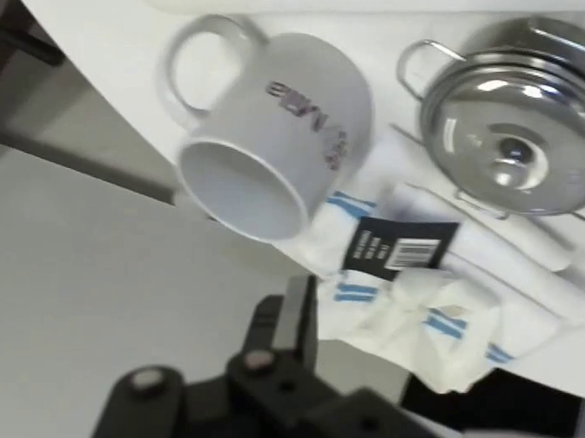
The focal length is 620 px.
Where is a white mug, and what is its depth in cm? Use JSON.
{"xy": [282, 134], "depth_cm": 30.9}
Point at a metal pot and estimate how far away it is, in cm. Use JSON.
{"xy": [509, 101], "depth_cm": 27.5}
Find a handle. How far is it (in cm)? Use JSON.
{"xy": [241, 33], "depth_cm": 34.9}
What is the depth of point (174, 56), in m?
0.328
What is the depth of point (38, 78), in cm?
104.2
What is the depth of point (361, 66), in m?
0.351
